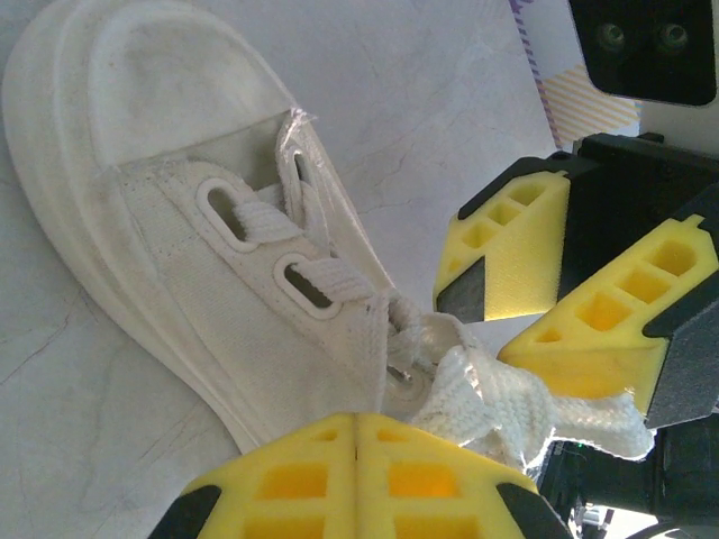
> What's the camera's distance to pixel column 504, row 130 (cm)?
40.9 centimetres
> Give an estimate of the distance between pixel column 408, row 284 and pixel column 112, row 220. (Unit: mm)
184 millimetres
